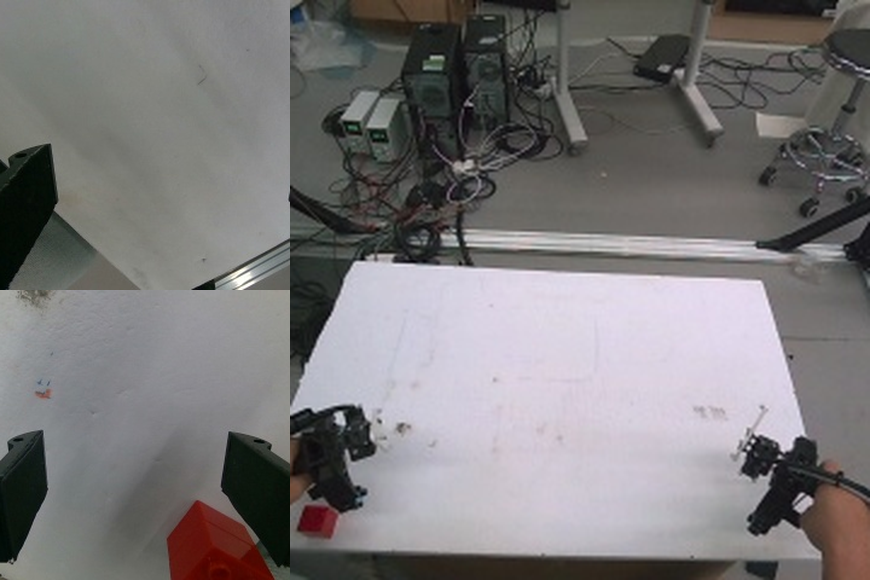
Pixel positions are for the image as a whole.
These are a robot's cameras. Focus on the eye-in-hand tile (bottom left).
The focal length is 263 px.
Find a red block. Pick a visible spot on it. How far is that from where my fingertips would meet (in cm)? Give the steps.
Where the fingertips would meet: at (131, 452), depth ≈ 11.4 cm
Red block: at (215, 546), depth ≈ 10.9 cm
Forward = object depth - fingertip depth = 10.9 - 11.4 = -0.5 cm
Right of the fingertips ≈ 3.5 cm
Down from the fingertips ≈ 3.9 cm
Total distance = √(forward² + right² + down²) = √((-0.5)² + 3.5² + 3.9²) = 5.3 cm
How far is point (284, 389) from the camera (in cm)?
12.3
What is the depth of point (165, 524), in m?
0.15
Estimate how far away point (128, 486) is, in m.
0.15
